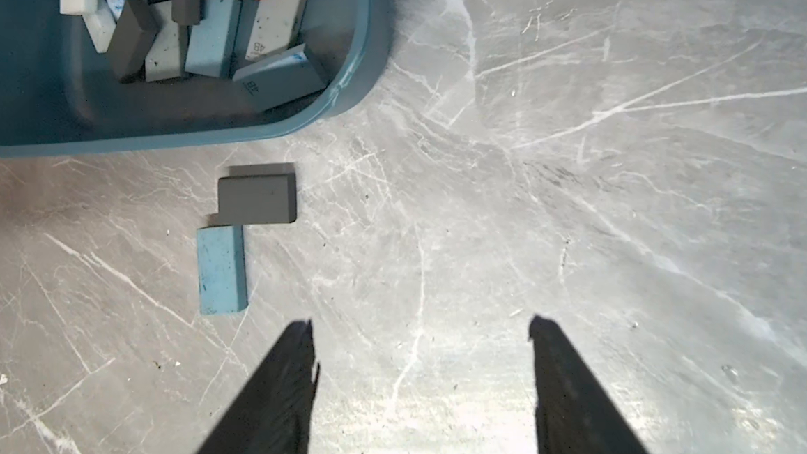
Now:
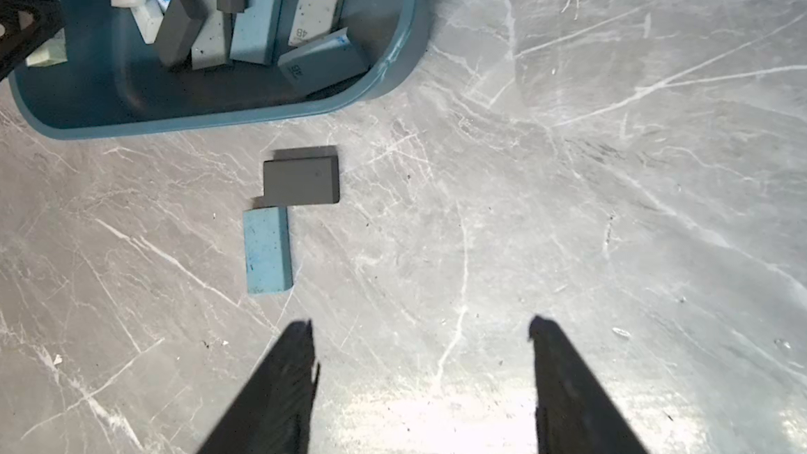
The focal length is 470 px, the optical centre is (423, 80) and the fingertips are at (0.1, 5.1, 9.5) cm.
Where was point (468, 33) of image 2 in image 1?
[429, 51]
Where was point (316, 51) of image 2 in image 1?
[272, 67]
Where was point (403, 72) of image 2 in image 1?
[362, 90]
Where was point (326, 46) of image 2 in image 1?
[283, 62]
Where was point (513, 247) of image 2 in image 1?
[470, 270]
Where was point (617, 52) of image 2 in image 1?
[575, 75]
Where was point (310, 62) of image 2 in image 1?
[266, 78]
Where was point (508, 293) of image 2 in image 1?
[464, 317]
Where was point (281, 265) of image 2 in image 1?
[235, 285]
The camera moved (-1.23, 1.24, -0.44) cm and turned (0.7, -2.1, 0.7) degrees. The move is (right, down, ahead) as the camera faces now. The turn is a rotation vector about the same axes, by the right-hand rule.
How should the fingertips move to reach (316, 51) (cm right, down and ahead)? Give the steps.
Same point in image 1: (272, 67)
Lens distortion: small
Without the rotation = (272, 67) rotated by (-0.7, 2.1, -0.7) degrees = (291, 75)
Shift in x = 291 - 316 = -25 px
Pixels from centre = 291 - 423 = -132 px
Depth = (focal length * move right - pixels from centre * move ahead) / shift = (470 * (-1.23) - (-132) * (-0.44)) / (-25) = (-578.1 - 58.08) / (-25) = -636.18 / (-25) = 25.4 cm
Right of the camera = (x - centre x) * depth / focal length = (316 - 423) * 25.4 / 470 = -5.8 cm
Down from the camera = (y - centre y) * depth / focal length = (51 - 80) * 25.4 / 470 = -1.6 cm
From the fingertips = (right, down, depth) - fingertips = (-5.8, -1.6, 25.4) - (0.1, 5.1, 9.5) = (-5.9, -6.7, 15.9) cm
Between the fingers? no
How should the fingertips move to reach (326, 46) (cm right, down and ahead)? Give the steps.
Same point in image 1: (283, 62)
Lens distortion: small
Without the rotation = (283, 62) rotated by (-0.7, 2.1, -0.7) degrees = (301, 69)
Shift in x = 301 - 326 = -25 px
Pixels from centre = 301 - 423 = -122 px
Depth = (focal length * move right - pixels from centre * move ahead) / shift = (470 * (-1.23) - (-122) * (-0.44)) / (-25) = (-578.1 - 53.68) / (-25) = -631.78 / (-25) = 25.3 cm
Right of the camera = (x - centre x) * depth / focal length = (326 - 423) * 25.3 / 470 = -5.2 cm
Down from the camera = (y - centre y) * depth / focal length = (46 - 80) * 25.3 / 470 = -1.8 cm
From the fingertips = (right, down, depth) - fingertips = (-5.2, -1.8, 25.3) - (0.1, 5.1, 9.5) = (-5.3, -6.9, 15.8) cm
Between the fingers? no
